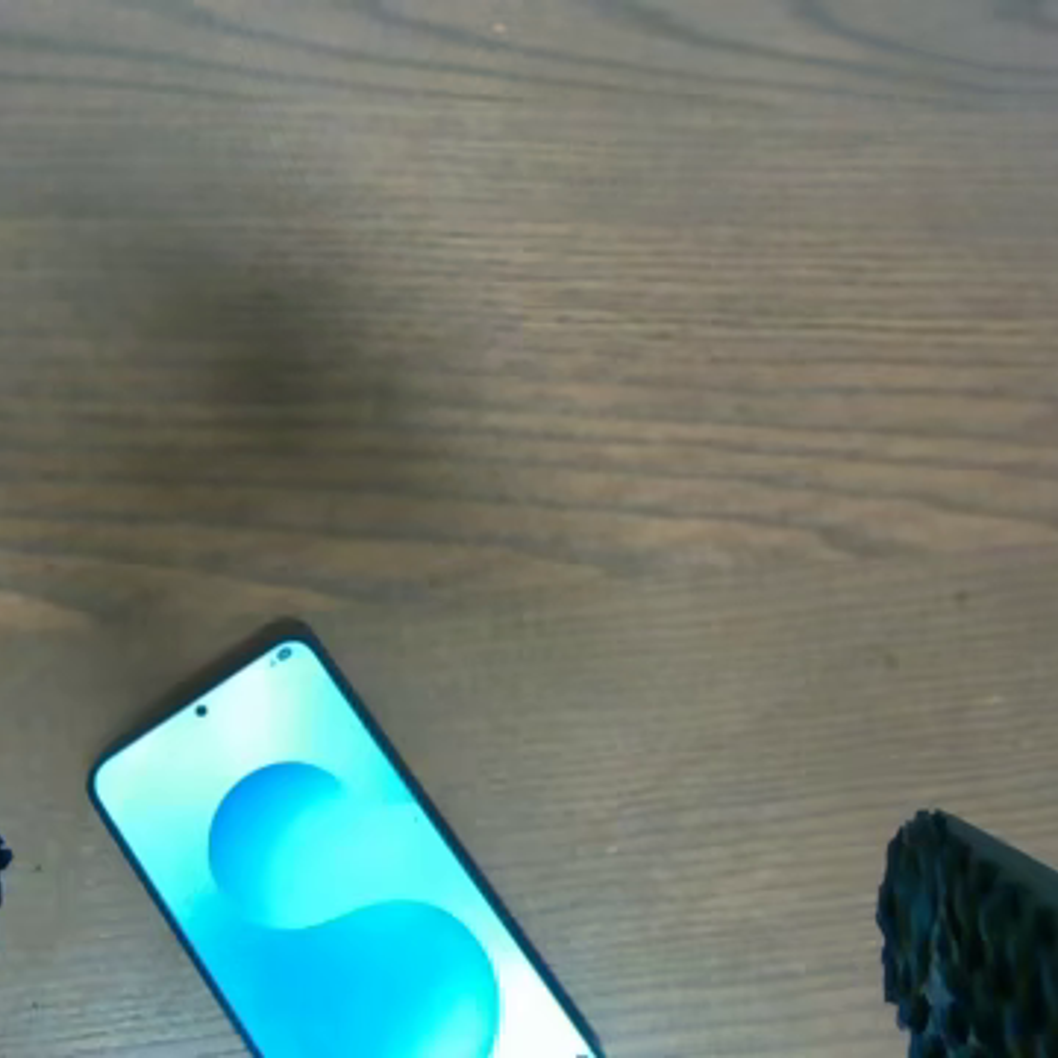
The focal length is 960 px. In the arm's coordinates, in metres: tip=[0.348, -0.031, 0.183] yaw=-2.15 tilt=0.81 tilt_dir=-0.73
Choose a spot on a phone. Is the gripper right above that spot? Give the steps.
Phone: at (365, 959)
Going straight down, the gripper lands at: (328, 869)
Error right in the image: about 0.010 m
Error up in the image: about -0.023 m
Image right, in the arm's axes = (cos(yaw), sin(yaw)) = (cos(-2.15), sin(-2.15)) = (-0.547, -0.837)
Image up, in the arm's axes = (-sin(yaw), cos(yaw)) = (0.837, -0.547)
Move = error right * image right + error up * image up = 0.010 * (-0.547, -0.837) + (-0.023) * (0.837, -0.547) = (-0.025, 0.004) m
New position = tip + move = (0.348, -0.031) + (-0.025, 0.004) = (0.323, -0.027) m
Length of the move = sqrt((-0.025)^2 + 0.004^2) = 0.025 m
Lined up (within 0.02 m)? 0.025 >= 0.02, so no
